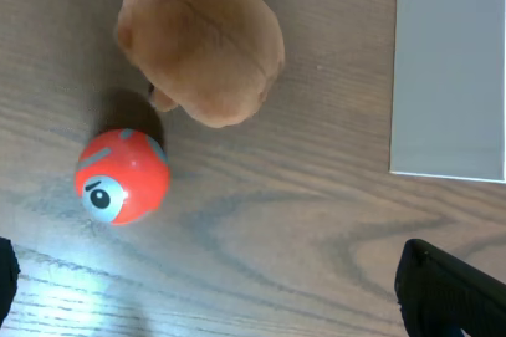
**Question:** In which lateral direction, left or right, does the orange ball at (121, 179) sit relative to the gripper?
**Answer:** left

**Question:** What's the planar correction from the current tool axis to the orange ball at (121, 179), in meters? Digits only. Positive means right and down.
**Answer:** (-0.044, 0.059)

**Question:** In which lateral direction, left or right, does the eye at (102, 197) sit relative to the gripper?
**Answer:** left

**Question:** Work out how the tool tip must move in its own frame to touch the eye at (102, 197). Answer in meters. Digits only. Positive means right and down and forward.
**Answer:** (-0.055, 0.069, 0.115)

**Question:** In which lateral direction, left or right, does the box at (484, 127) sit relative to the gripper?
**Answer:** right

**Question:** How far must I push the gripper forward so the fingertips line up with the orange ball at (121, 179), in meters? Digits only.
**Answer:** 0.118

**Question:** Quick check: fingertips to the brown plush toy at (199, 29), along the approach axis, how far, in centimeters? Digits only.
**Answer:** 15.1

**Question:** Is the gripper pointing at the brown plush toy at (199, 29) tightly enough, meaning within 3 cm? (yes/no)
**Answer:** Yes.

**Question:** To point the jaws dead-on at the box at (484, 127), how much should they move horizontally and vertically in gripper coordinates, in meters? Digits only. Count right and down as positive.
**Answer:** (0.166, 0.036)

